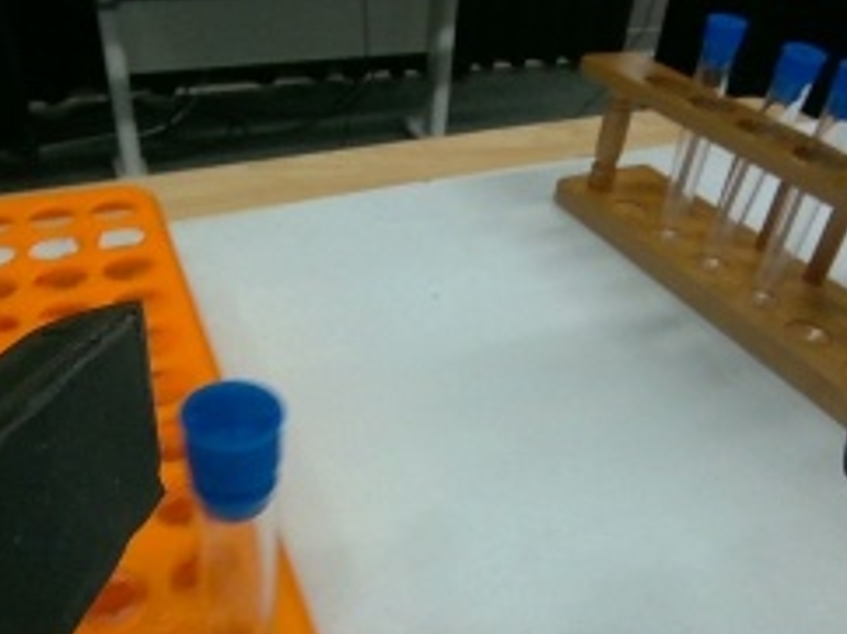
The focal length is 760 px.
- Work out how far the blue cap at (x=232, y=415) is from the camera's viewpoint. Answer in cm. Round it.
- 12cm
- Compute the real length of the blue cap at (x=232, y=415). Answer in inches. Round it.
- 1in
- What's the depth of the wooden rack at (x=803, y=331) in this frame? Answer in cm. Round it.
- 33cm
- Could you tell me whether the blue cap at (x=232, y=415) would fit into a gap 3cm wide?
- yes
